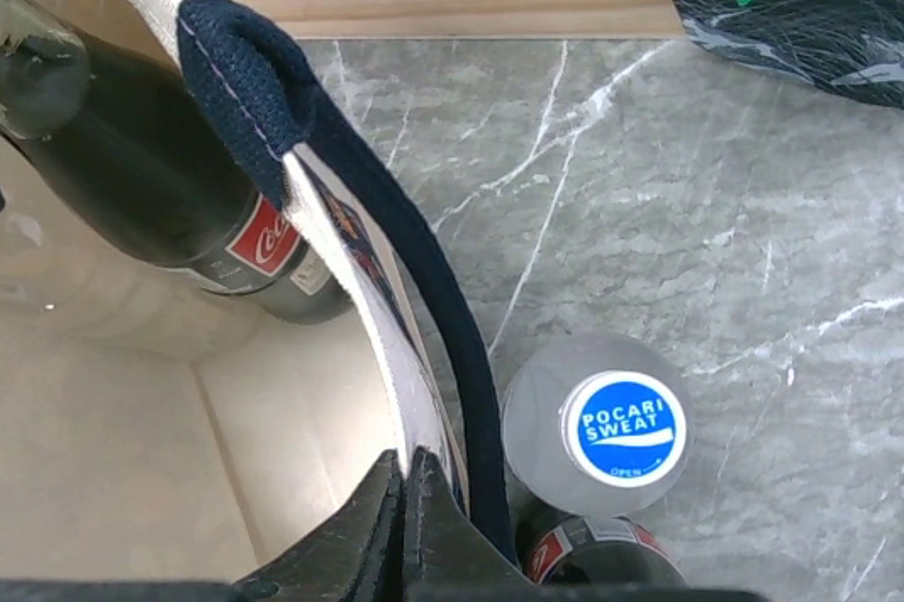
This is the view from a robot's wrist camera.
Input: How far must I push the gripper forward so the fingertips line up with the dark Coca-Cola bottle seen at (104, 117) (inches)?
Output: 2.8 in
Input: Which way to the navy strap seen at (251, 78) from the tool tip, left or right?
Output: Left
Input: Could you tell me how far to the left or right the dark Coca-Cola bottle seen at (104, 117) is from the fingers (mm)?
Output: 75 mm to the left
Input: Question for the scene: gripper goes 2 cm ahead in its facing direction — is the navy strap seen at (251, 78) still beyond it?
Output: Yes
